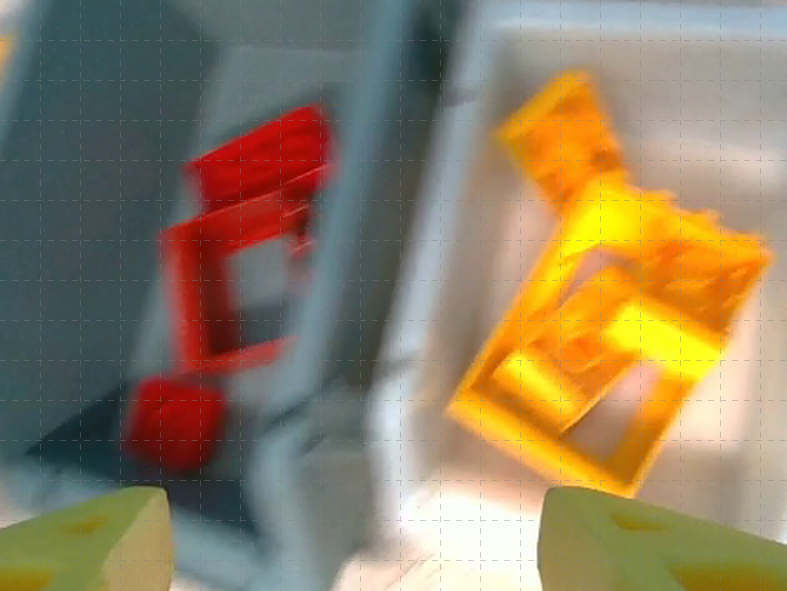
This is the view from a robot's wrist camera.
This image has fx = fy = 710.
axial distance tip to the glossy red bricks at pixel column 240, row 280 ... 0.222 m.
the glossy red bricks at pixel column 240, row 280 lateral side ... Left.
